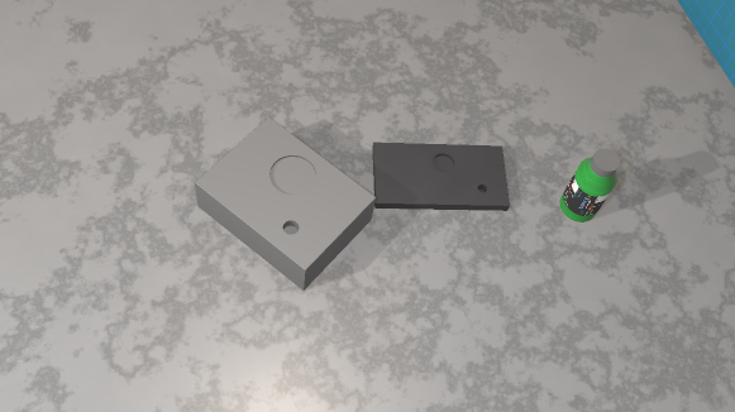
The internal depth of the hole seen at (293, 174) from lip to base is 0.3 cm.
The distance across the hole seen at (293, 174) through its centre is 5.1 cm.
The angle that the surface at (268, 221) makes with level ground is 0°.
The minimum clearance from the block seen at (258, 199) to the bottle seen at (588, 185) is 22.8 cm.
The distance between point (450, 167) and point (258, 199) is 24.0 cm.
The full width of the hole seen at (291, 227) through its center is 1.7 cm.
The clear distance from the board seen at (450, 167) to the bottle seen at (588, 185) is 6.5 cm.
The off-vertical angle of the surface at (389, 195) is 90°.
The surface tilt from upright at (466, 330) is 90°.
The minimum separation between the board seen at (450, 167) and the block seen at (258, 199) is 1.5 cm.
